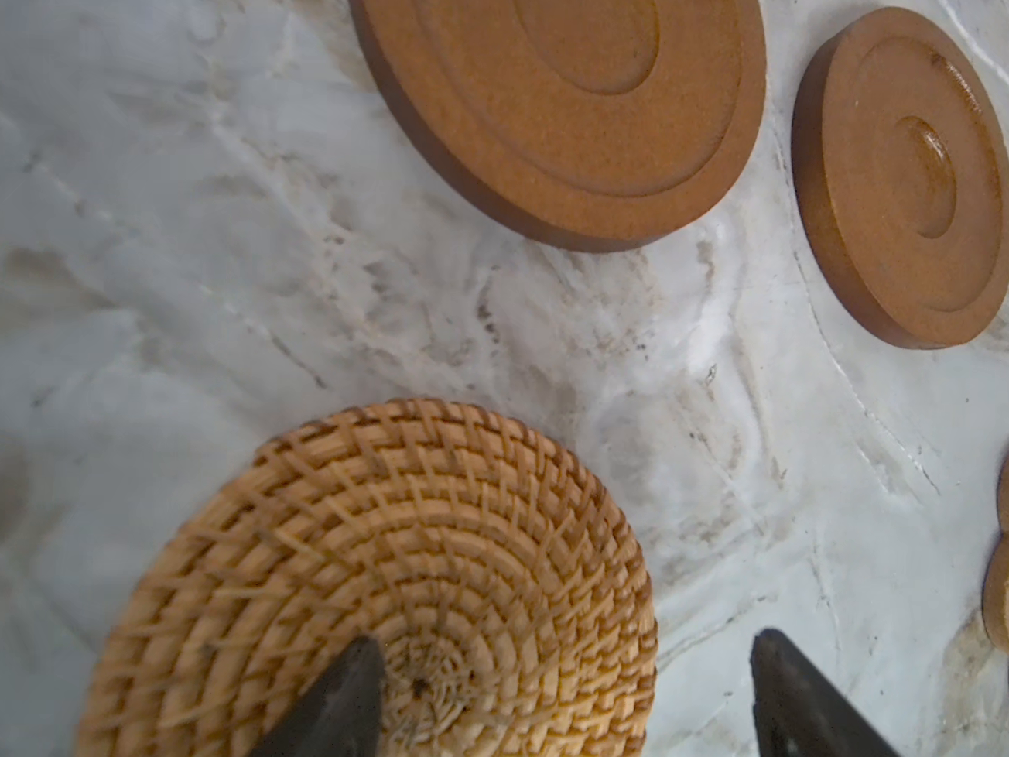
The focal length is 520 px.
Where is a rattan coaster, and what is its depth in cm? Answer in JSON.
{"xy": [416, 525], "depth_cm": 10.1}
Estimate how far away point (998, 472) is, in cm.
20.2
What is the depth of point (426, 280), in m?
0.111
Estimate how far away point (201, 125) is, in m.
0.095
